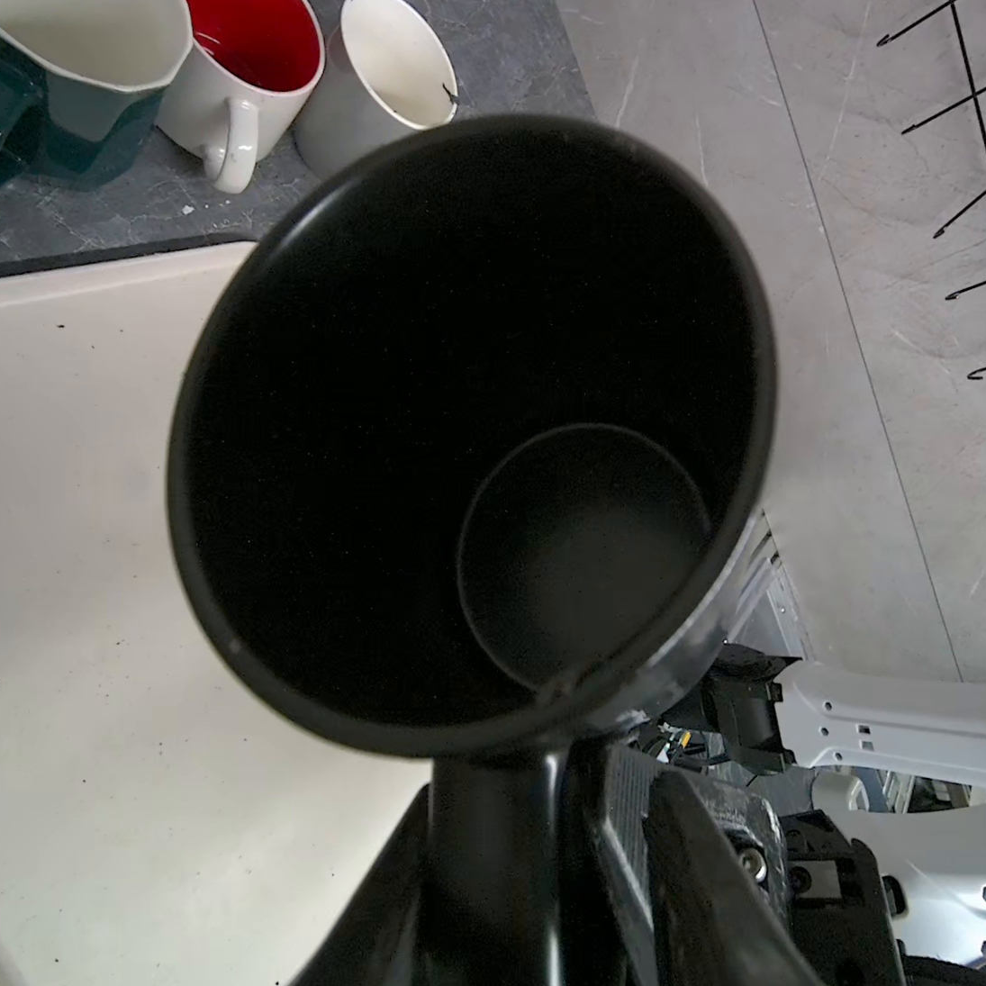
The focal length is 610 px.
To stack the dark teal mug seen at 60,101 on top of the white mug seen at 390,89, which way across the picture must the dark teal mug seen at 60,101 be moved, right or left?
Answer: right
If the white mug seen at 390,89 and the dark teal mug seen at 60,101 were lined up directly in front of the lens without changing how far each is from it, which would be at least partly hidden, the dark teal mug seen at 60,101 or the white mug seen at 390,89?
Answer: the white mug
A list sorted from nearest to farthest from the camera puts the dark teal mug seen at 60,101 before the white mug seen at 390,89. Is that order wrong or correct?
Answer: correct
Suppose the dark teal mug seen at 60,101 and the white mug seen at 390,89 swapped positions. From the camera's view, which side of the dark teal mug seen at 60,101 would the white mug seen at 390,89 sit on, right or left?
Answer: left
